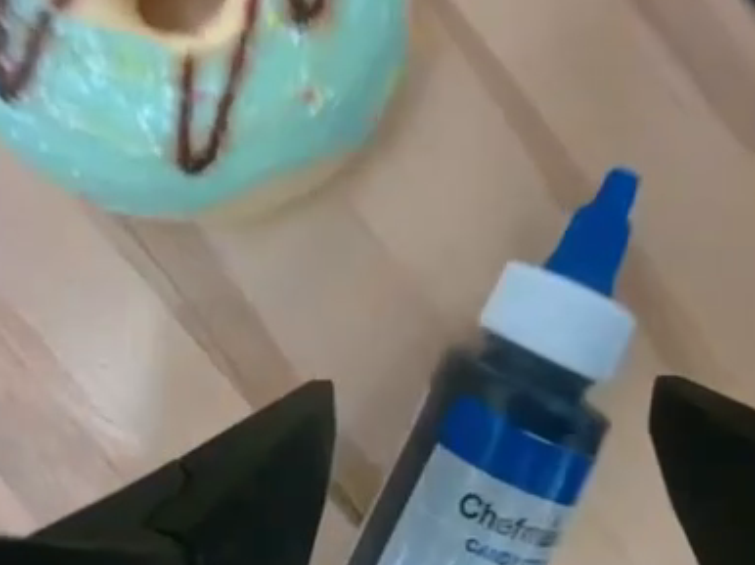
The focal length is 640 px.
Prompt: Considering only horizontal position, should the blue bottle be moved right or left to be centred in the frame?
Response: left

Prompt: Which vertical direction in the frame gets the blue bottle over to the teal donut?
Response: up

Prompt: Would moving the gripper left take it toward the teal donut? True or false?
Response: true

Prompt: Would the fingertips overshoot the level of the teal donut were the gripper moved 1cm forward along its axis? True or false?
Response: false

